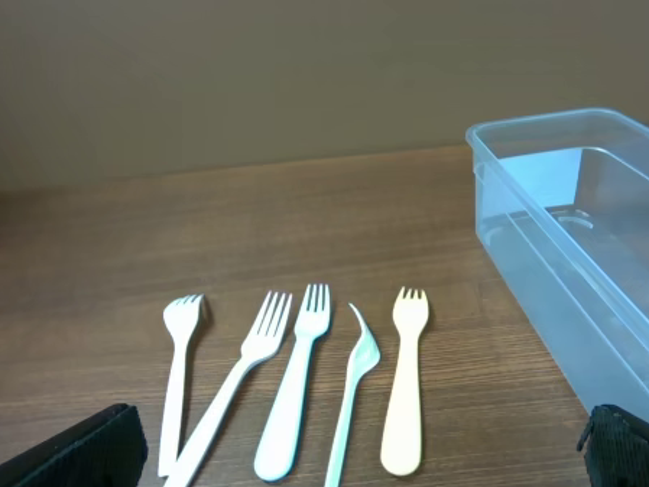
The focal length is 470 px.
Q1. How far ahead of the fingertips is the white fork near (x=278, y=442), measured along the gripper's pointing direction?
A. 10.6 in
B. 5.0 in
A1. B.

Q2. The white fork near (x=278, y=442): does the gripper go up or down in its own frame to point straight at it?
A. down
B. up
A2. A.

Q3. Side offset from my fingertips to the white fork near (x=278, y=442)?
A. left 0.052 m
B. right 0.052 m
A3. A.

